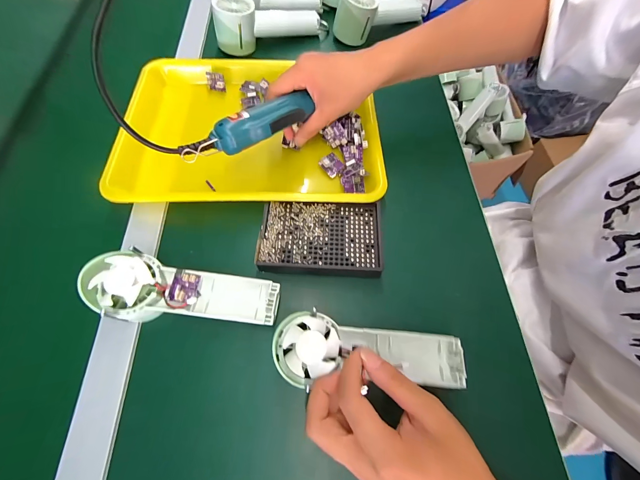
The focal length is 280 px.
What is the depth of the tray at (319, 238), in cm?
31.6
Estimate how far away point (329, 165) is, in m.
0.36
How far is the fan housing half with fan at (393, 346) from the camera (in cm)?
25.5
